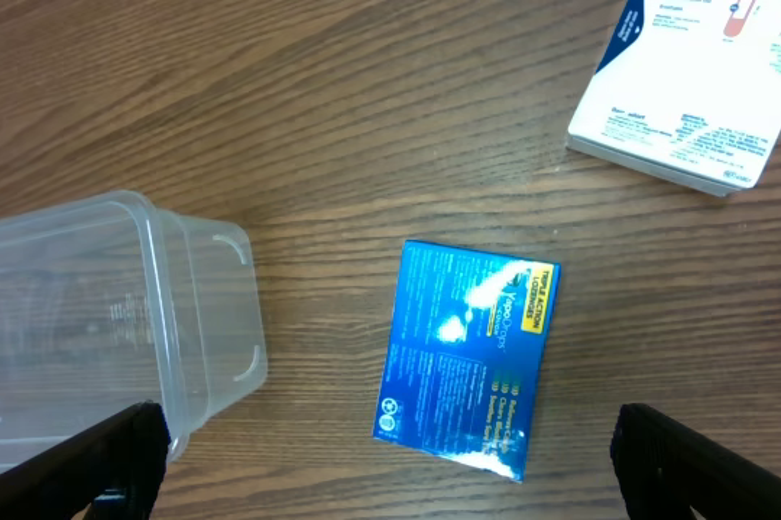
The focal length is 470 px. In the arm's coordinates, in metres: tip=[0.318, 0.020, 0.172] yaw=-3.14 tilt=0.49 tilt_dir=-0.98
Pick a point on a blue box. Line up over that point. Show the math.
Blue box: at (476, 296)
Where the gripper would land: (469, 320)
Offset right in the picture ≈ 0.003 m
Offset up in the picture ≈ 0.012 m
Picture right, in the arm's axes = (cos(yaw), sin(yaw)) = (cos(-3.14), sin(-3.14)) = (-1.000, -0.002)
Picture up, in the arm's axes = (-sin(yaw), cos(yaw)) = (0.002, -1.000)
Move = offset right × picture right + offset up × picture up = 0.003 × (-1.000, -0.002) + 0.012 × (0.002, -1.000) = (-0.003, -0.012) m
Goal = tip + move = (0.318, 0.020) + (-0.003, -0.012) = (0.315, 0.008) m
Length of the move = √((-0.003)² + (-0.012)²) = 0.012 m
Lined up before moving (within 0.02 m)? 0.012 < 0.02, so yes
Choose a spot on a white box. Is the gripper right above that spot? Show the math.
White box: at (684, 106)
Where the gripper would land: (469, 320)
Offset right in the picture ≈ 0.093 m
Offset up in the picture ≈ 0.100 m
Picture right, in the arm's axes = (cos(yaw), sin(yaw)) = (cos(-3.14), sin(-3.14)) = (-1.000, -0.002)
Picture up, in the arm's axes = (-sin(yaw), cos(yaw)) = (0.002, -1.000)
Move = offset right × picture right + offset up × picture up = 0.093 × (-1.000, -0.002) + 0.100 × (0.002, -1.000) = (-0.093, -0.100) m
Goal = tip + move = (0.318, 0.020) + (-0.093, -0.100) = (0.225, -0.080) m
Length of the move = √((-0.093)² + (-0.100)²) = 0.137 m
Lined up (within 0.02 m)? 0.137 ≥ 0.02, so no
